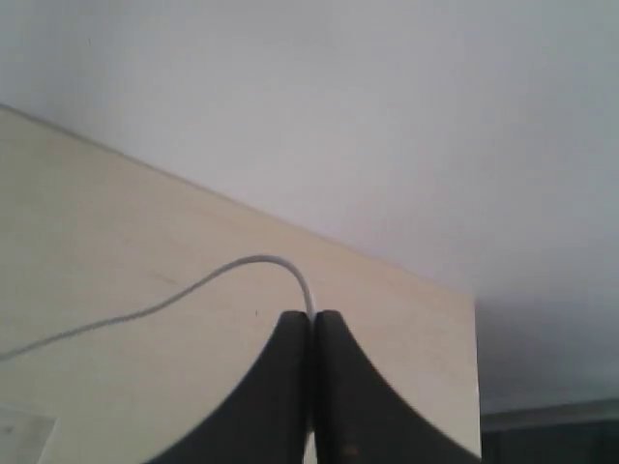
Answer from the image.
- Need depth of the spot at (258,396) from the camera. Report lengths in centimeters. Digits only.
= 7.8
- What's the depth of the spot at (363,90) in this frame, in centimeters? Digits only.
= 44.7
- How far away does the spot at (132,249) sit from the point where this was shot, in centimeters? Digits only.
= 57.0
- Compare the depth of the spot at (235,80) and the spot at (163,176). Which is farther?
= spot at (163,176)
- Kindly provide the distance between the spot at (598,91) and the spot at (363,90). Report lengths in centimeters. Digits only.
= 19.8
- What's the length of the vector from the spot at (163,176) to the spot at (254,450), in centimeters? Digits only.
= 60.9
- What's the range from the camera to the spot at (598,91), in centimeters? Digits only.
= 40.7
